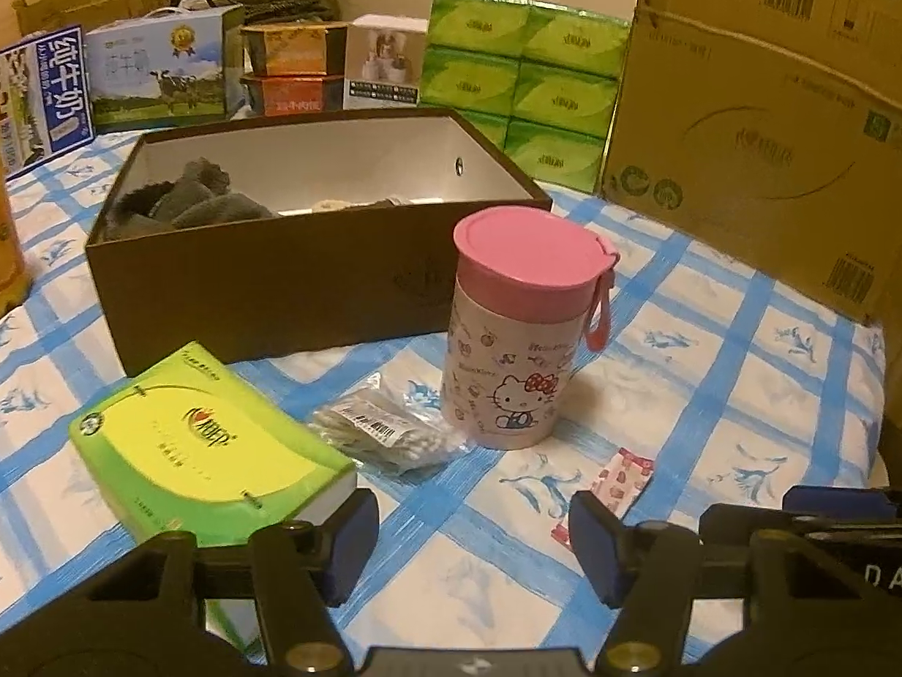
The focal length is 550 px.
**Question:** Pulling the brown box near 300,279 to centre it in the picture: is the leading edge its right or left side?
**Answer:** right

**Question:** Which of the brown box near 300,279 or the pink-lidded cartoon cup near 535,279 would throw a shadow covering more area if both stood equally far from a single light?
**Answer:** the brown box

